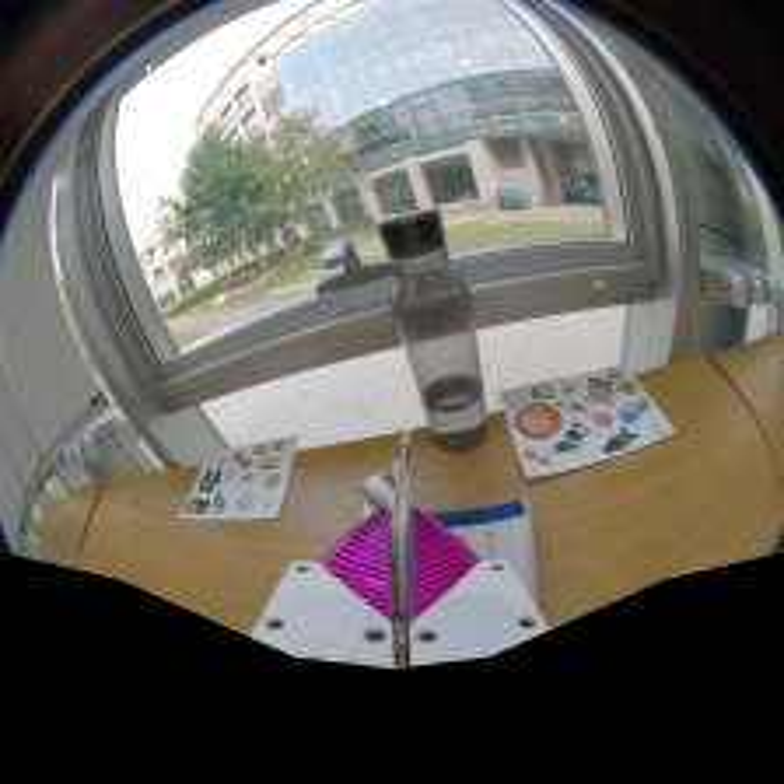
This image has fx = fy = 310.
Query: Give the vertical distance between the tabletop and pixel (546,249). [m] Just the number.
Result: 0.170
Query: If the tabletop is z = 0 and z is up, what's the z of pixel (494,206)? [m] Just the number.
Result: 0.230
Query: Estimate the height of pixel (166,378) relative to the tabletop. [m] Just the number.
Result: 0.151
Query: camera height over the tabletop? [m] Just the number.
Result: 0.269
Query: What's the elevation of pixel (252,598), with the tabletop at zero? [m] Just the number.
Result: 0.000
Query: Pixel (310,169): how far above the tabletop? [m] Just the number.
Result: 0.348
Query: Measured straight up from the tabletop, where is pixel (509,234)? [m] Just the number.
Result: 0.189
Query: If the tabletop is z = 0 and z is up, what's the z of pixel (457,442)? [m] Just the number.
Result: 0.019
